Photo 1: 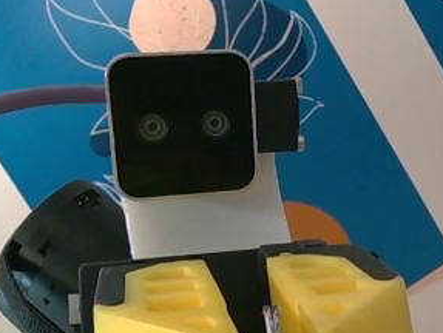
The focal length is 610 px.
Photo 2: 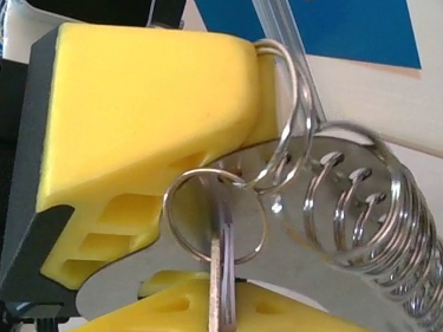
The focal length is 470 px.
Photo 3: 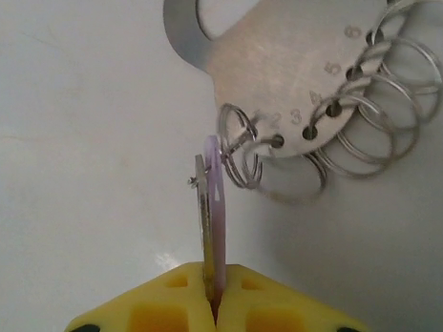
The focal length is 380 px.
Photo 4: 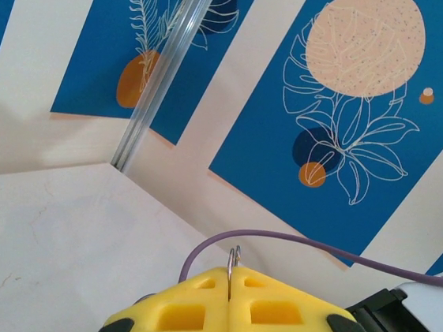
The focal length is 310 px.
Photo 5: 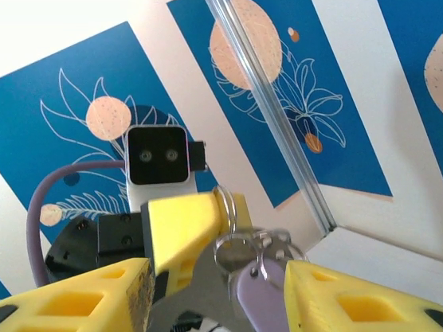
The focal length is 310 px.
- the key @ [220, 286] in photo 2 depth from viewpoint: 0.078 m
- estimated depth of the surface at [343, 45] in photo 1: 0.747 m
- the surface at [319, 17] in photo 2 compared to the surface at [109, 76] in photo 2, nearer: The surface at [109, 76] in photo 2
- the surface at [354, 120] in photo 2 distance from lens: 0.811 m
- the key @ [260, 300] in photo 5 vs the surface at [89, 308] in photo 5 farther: The key @ [260, 300] in photo 5
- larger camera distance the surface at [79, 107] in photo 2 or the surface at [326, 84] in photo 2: The surface at [326, 84] in photo 2
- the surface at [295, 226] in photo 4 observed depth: 0.744 m
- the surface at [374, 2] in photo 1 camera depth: 0.748 m
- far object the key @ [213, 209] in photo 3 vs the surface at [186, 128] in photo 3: The surface at [186, 128] in photo 3
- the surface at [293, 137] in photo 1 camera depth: 0.186 m
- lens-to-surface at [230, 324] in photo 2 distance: 0.074 m
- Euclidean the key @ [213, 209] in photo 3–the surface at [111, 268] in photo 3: 0.083 m
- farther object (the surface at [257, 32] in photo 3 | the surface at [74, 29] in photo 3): The surface at [74, 29] in photo 3
